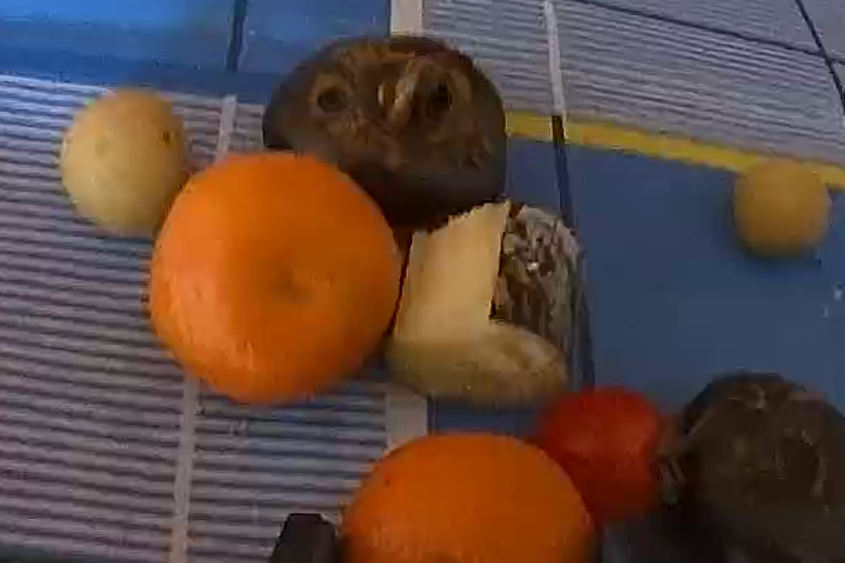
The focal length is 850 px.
Now determine: the dark round fruit @ (404, 111) or the small orange @ (275, 272), which is farther from the camera?
Answer:
Farther: the dark round fruit
Compute the norm of the vector from the red tomato @ (604, 435) to the small orange @ (275, 272). I need it in inches.
Answer:
It comes to 2.3 inches.
Is the breadth of the small orange @ (275, 272) smaller than 4 inches?
Answer:
yes
If I'm looking through this camera, how far away is the red tomato? I need it in inches.
Answer:
Roughly 5.5 inches from the viewpoint.
